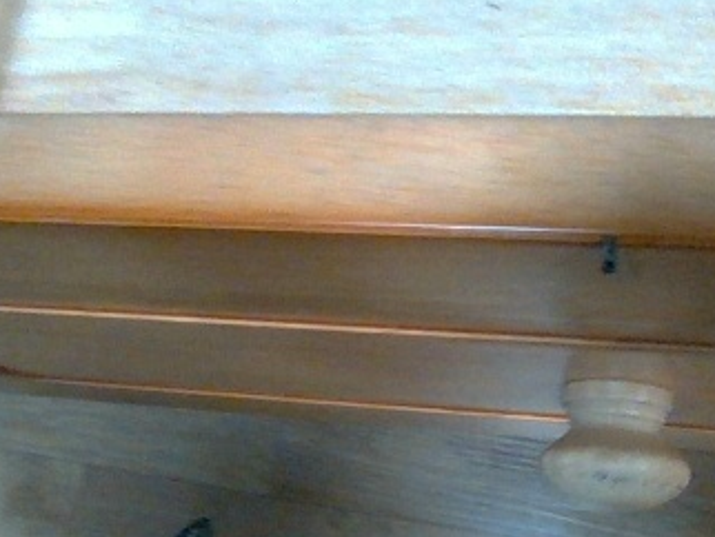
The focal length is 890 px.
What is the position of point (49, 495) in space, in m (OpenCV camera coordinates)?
(-0.190, 0.141, 0.547)

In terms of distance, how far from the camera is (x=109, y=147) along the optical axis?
0.327 ft

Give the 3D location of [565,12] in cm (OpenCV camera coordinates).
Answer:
(4.9, -6.0, 21.1)

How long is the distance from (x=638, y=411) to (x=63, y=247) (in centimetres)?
9.1

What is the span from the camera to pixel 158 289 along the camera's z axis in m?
0.124

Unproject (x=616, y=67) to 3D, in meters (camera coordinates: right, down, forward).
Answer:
(0.060, -0.046, 0.204)

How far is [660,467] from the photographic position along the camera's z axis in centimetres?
13.8

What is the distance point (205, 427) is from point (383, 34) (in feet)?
1.178

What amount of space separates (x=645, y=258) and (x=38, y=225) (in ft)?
0.222

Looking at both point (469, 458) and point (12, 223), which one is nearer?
point (12, 223)

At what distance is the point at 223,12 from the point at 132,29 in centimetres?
2.5

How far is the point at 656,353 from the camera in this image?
128mm

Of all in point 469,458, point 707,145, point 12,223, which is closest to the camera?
point 707,145

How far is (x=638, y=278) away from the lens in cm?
9.6

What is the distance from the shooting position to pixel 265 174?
0.096 m

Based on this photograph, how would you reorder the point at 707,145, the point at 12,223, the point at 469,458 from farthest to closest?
1. the point at 469,458
2. the point at 12,223
3. the point at 707,145

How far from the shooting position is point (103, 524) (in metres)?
0.530

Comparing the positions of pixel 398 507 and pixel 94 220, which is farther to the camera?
pixel 398 507

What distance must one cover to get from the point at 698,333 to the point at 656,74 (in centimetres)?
10.4

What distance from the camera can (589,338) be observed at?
0.405 feet

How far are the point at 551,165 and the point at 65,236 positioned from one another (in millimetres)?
57

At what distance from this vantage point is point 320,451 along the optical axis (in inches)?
19.96

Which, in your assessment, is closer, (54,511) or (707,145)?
(707,145)
